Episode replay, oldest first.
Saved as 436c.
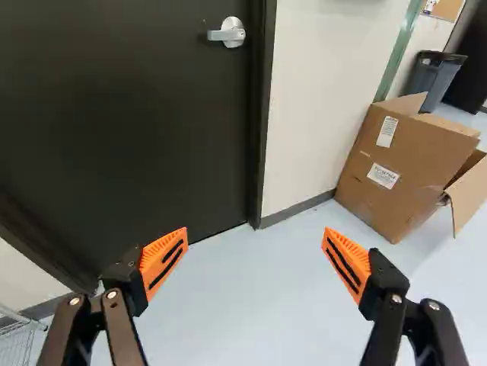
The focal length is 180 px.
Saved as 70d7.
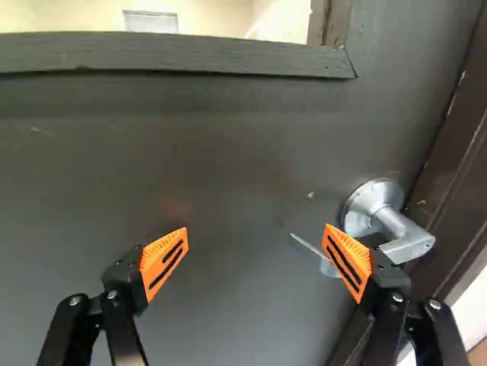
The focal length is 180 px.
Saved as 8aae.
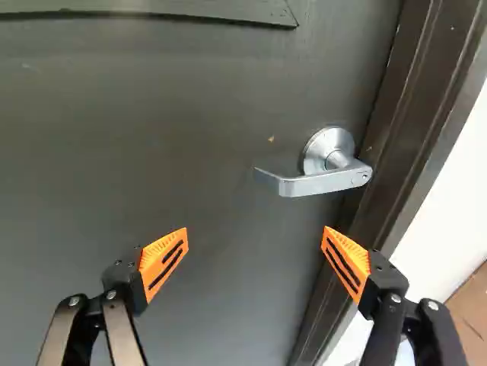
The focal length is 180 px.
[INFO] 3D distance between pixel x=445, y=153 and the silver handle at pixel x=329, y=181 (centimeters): 15
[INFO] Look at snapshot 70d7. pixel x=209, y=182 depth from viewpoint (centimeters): 16
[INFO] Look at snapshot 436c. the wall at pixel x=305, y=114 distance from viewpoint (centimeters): 83
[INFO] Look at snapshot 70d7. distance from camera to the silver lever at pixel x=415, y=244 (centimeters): 17
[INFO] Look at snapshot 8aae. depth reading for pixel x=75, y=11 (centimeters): 13
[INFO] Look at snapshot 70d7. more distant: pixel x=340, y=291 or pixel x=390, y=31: pixel x=340, y=291
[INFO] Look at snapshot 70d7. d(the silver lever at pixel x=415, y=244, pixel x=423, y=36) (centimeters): 19
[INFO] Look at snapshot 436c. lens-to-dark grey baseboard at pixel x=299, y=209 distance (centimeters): 123
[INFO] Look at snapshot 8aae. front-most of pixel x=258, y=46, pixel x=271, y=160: pixel x=258, y=46
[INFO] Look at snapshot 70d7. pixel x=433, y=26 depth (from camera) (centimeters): 15
